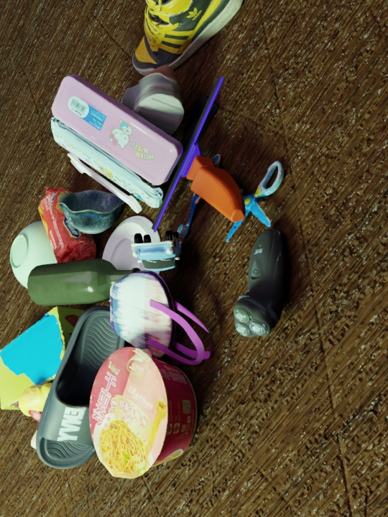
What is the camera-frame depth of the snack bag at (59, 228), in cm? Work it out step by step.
Edges: (51, 188), (79, 260)
Actual span across the line of sight ≈ 13.9 cm
Apparent span = √((79 − 51)² + (260 − 188)²) = 77 px
Focal length ≈ 660 px
Depth = focal length × actual span ÷ apparent span = 660 × 13.9 ÷ 77 = 119.1 cm
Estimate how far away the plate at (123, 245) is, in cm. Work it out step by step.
Edges: (145, 217), (119, 270)
Actual span across the line of sight ≈ 9.8 cm
Apparent span = √((145 − 119)² + (270 − 217)²) = 59 px
Depth = focal length × actual span ÷ apparent span = 660 × 9.8 ÷ 59 = 109.6 cm
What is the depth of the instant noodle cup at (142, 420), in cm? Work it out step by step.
Edges: (131, 346), (131, 478)
Actual span across the line of sight ≈ 18.8 cm
Apparent span = 478 − 346 = 132 px
Depth = focal length × actual span ÷ apparent span = 660 × 18.8 ÷ 132 = 94.0 cm
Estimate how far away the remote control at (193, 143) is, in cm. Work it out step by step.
Edges: (216, 93), (182, 179)
Actual span across the line of sight ≈ 14.0 cm
Apparent span = √((216 − 182)² + (179 − 93)²) = 92 px
Depth = focal length × actual span ÷ apparent span = 660 × 14.0 ÷ 92 = 100.4 cm
